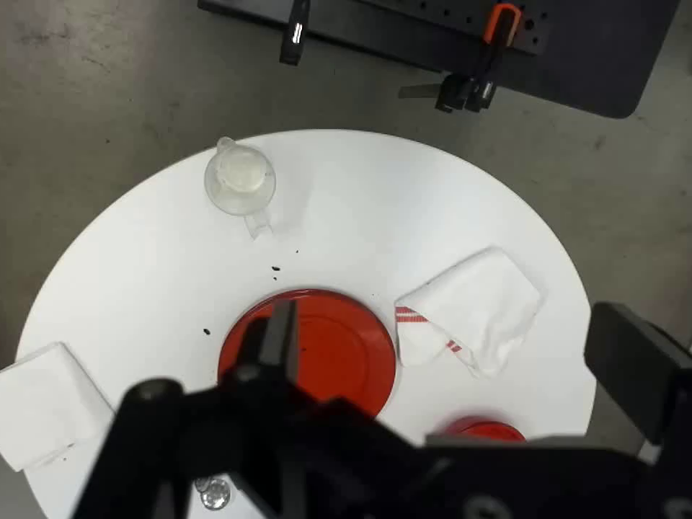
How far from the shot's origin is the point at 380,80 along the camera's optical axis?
141.5cm

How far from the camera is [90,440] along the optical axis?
784mm

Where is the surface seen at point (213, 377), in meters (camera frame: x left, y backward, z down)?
(0.196, -0.781, 0.175)

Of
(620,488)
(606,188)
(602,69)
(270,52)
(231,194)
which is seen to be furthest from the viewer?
(606,188)

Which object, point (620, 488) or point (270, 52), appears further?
point (270, 52)

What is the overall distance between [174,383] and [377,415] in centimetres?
73.4

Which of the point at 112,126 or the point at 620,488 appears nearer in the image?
the point at 620,488

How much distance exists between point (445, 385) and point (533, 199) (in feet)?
2.878

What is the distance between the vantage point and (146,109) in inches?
54.15

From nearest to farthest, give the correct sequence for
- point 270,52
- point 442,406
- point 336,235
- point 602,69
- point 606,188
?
point 602,69, point 336,235, point 442,406, point 270,52, point 606,188

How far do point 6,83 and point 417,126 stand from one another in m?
1.055

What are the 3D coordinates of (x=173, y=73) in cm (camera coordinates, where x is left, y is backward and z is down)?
(44.3, -135.5, -47.8)

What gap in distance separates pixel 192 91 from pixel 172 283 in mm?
816

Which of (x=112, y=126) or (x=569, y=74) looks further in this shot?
(x=112, y=126)

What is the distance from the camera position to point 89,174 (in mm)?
1406

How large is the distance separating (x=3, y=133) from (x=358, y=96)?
36.34 inches

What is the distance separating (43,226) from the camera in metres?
1.431

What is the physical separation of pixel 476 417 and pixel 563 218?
89.7cm

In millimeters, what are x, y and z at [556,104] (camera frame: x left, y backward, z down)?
(-574, -1452, -423)

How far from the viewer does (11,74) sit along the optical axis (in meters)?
1.313

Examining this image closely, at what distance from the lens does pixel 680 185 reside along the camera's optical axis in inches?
61.60

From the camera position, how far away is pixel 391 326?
31.10 inches

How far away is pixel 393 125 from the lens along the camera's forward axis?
1453 millimetres
